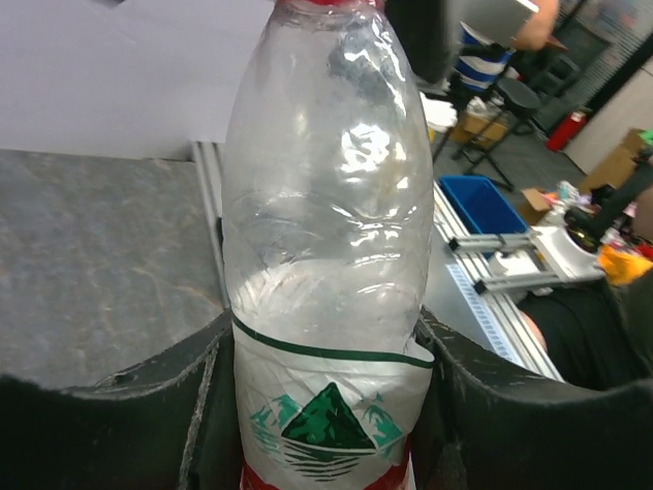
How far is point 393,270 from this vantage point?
94 millimetres

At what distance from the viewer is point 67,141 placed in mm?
706

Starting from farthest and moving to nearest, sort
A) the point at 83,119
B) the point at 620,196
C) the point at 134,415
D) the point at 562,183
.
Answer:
the point at 562,183
the point at 620,196
the point at 83,119
the point at 134,415

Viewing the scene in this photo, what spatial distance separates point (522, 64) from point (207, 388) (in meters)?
3.951

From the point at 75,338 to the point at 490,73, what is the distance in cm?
163.9

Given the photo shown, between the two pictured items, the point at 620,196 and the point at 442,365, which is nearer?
the point at 442,365

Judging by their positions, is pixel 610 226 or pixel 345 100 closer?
pixel 345 100

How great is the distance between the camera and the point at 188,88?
0.719m

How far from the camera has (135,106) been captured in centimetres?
70.9

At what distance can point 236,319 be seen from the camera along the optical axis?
95 millimetres

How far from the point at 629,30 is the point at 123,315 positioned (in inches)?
166.09

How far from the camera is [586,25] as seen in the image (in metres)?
3.466

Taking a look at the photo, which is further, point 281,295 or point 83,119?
point 83,119

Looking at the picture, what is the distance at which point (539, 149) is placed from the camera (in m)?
3.748

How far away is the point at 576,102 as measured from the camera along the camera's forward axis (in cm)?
362.8

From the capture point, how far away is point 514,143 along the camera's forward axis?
360.3cm

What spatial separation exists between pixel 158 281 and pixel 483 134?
3034mm

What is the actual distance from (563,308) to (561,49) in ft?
9.609

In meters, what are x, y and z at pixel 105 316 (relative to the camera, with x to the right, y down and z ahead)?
(-0.288, 0.094, 0.528)

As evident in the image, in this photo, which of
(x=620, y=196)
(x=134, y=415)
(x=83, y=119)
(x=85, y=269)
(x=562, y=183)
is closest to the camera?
(x=134, y=415)

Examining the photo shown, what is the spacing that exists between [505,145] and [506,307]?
10.096 feet

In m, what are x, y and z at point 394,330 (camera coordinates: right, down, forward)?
(0.016, 0.020, 0.092)

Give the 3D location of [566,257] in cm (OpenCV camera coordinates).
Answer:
(56.7, 3.1, 94.0)
